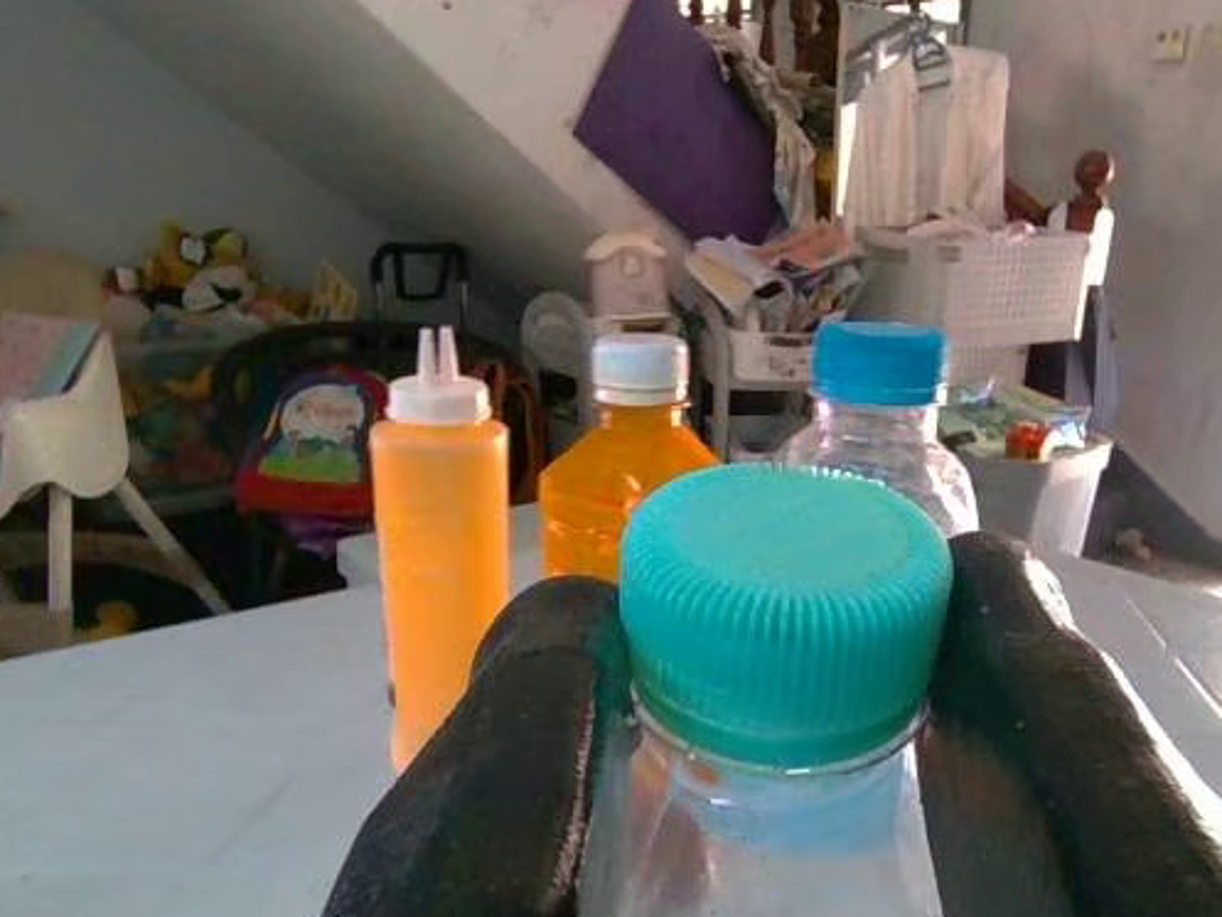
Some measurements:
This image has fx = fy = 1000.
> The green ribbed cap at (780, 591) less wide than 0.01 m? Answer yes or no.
no
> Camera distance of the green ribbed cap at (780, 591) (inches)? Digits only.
3.2
